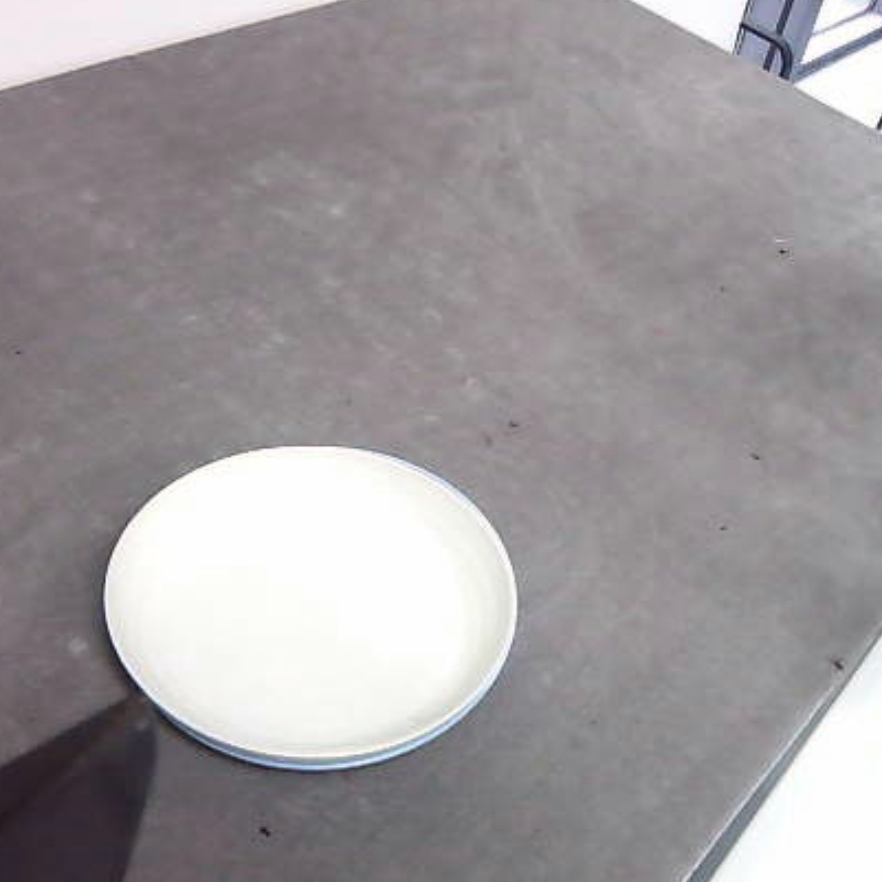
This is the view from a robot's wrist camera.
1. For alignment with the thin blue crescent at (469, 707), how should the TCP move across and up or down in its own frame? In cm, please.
3.1 cm to the left, 21.5 cm down
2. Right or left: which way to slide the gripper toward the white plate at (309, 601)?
Left
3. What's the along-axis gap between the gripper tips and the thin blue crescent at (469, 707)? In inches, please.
12.9 in
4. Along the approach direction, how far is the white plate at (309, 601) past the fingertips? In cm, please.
37.3 cm
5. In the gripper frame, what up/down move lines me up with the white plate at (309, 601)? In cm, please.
17.8 cm down
